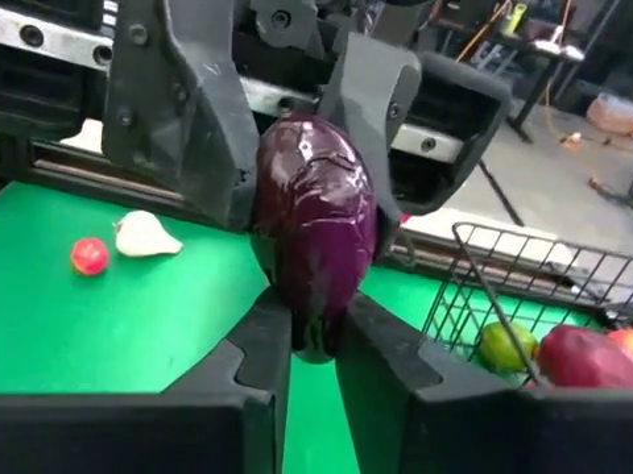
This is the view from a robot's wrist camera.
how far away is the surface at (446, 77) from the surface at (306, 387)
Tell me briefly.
Between the surface at (306, 387) and the surface at (446, 77), the distance is 277 mm.
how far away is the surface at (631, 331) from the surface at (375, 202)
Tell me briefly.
Between the surface at (375, 202) and the surface at (631, 331), the distance is 468 mm.
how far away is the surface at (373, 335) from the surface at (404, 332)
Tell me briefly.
Between the surface at (404, 332) and the surface at (373, 335), the distance is 6 mm.
